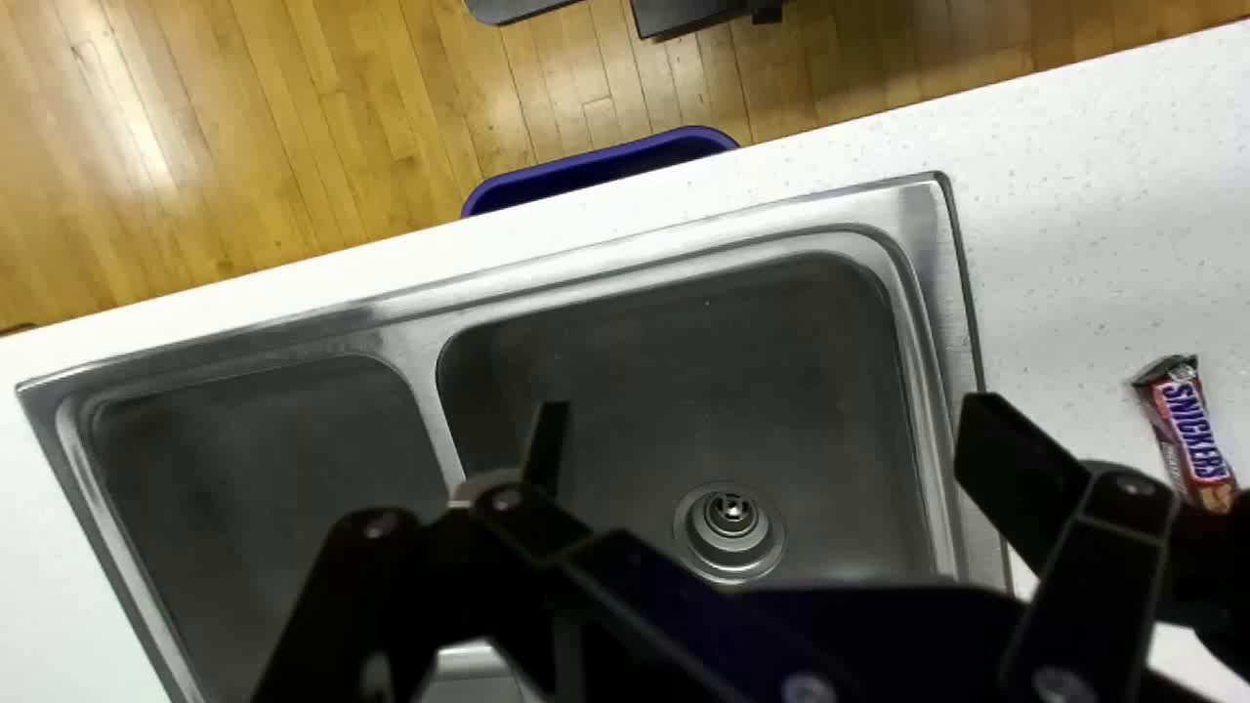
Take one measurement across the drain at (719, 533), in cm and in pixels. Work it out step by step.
Physical size ≈ 10.9 cm
Endpoints: (674, 533), (783, 533)
Size in the image = 783 - 674 = 109 px
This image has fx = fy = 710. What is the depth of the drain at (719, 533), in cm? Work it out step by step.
Distance = focal length · physical size / size in the image = 710 · 10.9 / 109 = 71.0 cm
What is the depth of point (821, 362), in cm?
63.8
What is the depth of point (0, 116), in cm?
154.2
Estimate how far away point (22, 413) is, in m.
0.672
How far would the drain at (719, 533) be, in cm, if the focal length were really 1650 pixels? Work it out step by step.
Distance = focal length · physical size / size in the image = 1650 · 10.9 / 109 = 165.0 cm
